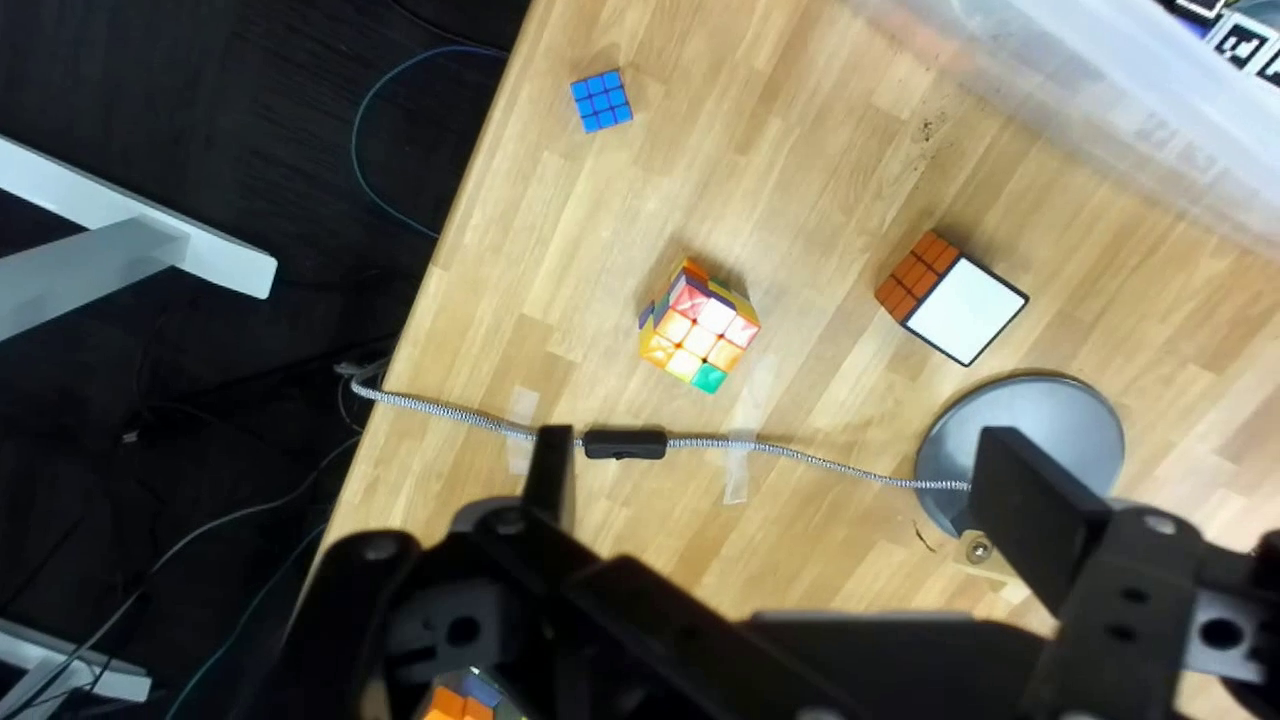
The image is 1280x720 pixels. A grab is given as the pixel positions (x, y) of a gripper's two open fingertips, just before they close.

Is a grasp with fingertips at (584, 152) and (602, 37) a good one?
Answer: Yes

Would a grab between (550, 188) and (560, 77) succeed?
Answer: No

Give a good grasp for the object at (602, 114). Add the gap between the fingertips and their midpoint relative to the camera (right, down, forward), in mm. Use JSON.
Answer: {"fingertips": [[564, 112], [643, 86]], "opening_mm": 50, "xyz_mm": [-22, -160, 443]}

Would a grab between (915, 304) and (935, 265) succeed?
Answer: No

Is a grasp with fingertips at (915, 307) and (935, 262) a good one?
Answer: No

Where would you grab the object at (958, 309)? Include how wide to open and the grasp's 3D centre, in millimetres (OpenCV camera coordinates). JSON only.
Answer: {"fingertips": [[916, 347], [987, 250]], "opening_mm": 73, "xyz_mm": [198, -40, 468]}

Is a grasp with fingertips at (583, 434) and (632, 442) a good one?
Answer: No

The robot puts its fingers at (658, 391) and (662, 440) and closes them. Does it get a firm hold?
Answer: No

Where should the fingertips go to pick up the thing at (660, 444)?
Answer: [[630, 416], [630, 461]]

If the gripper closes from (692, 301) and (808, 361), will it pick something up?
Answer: No

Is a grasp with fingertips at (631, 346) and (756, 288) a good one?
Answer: Yes

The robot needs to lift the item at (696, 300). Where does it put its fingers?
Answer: [[635, 355], [763, 301]]

